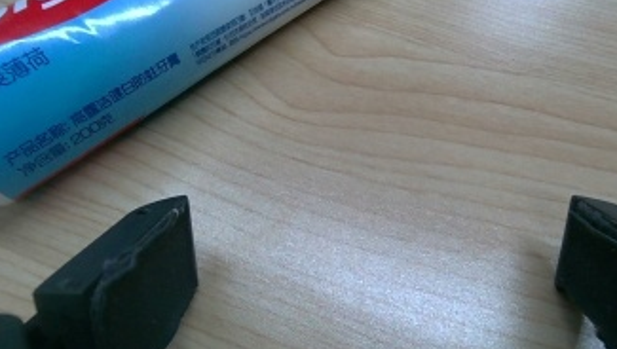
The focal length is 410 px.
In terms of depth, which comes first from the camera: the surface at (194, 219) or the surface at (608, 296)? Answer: The surface at (608, 296).
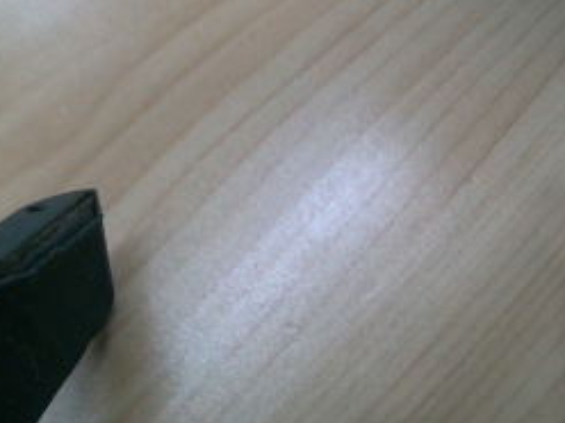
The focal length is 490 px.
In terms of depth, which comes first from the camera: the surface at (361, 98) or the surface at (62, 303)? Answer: The surface at (62, 303).
